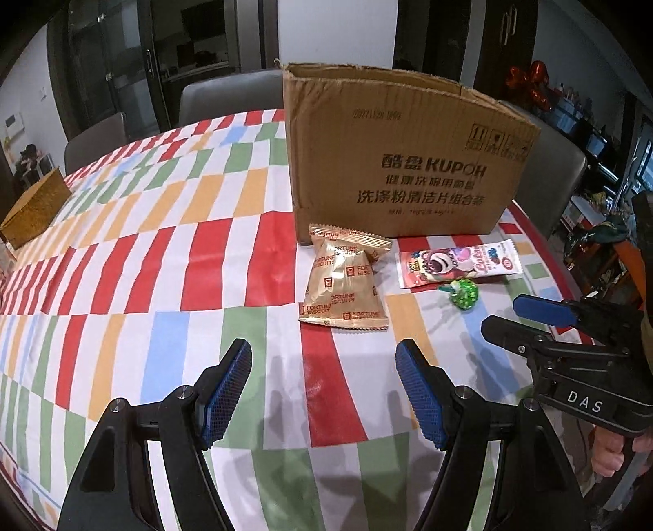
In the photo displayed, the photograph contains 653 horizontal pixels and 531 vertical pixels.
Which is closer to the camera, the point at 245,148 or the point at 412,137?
the point at 412,137

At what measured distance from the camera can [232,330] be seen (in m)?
0.18

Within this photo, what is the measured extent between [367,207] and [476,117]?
123 millimetres

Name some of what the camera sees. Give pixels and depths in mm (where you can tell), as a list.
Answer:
- flat pink-and-white candy packet [457, 264]: 203 mm
- green lollipop [463, 291]: 185 mm
- open cardboard box [404, 163]: 171 mm
- gold box [35, 208]

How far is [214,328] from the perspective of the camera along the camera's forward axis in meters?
0.18

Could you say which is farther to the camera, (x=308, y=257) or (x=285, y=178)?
(x=285, y=178)

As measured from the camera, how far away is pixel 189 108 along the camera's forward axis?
0.55 metres

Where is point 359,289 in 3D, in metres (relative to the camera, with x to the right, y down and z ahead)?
(0.026, 0.008, 0.179)

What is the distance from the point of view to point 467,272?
0.20 meters

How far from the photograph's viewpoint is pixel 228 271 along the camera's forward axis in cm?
21.8

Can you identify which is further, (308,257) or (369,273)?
(308,257)

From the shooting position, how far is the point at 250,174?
1.051 ft

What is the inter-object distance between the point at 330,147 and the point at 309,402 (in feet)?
0.57

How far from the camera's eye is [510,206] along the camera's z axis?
0.30 meters

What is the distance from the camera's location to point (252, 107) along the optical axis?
58.1 centimetres

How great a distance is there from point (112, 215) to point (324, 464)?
1.401ft

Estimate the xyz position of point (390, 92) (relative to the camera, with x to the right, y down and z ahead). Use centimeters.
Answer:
(4.3, -11.8, 12.4)

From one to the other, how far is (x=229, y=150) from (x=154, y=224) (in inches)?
7.64
